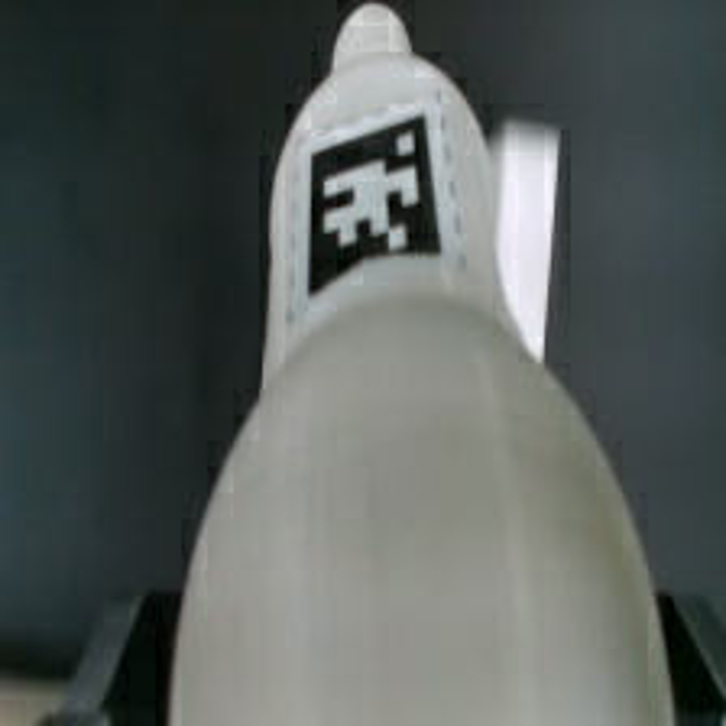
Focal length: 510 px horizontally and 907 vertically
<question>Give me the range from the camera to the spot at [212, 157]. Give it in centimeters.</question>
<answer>21 cm.</answer>
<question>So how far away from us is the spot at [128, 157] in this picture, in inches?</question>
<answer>8 in.</answer>
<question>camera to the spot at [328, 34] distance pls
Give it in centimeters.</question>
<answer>22 cm.</answer>
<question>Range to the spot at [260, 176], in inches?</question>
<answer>9 in.</answer>
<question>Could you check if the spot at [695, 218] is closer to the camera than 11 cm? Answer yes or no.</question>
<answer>No.</answer>
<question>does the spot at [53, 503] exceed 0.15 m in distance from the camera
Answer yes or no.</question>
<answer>Yes.</answer>
